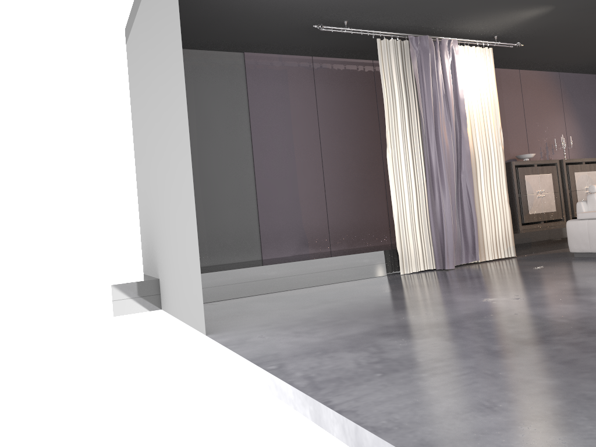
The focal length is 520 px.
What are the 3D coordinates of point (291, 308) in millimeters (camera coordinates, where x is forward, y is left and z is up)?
(4346, 52, -933)

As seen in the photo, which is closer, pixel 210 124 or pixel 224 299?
pixel 224 299

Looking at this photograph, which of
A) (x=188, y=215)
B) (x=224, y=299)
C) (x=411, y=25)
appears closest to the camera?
(x=188, y=215)

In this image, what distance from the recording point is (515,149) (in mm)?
8653

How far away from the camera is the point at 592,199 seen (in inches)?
245

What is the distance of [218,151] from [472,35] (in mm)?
3712

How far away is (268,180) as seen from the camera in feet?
22.0

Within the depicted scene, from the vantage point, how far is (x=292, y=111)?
22.8 ft

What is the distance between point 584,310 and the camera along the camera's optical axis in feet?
10.6

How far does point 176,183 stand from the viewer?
4.10 m

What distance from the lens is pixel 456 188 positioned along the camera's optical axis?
646 cm

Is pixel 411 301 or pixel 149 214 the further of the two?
pixel 149 214

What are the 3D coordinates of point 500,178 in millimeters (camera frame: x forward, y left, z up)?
(6865, -2693, 261)

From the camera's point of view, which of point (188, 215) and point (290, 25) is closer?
point (188, 215)

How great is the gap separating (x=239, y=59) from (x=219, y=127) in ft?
3.18

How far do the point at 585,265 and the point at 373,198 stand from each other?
2856 millimetres

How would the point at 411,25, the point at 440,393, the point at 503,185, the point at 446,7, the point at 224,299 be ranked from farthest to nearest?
the point at 503,185 > the point at 411,25 > the point at 446,7 > the point at 224,299 > the point at 440,393

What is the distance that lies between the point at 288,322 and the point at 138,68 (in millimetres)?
3223

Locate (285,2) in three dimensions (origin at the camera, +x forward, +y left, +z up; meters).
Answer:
(5.34, 0.13, 2.02)

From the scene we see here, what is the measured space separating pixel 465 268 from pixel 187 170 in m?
3.81

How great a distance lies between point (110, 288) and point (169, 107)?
193 cm

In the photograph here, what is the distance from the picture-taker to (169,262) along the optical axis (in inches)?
178

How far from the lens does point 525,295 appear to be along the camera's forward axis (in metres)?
3.93
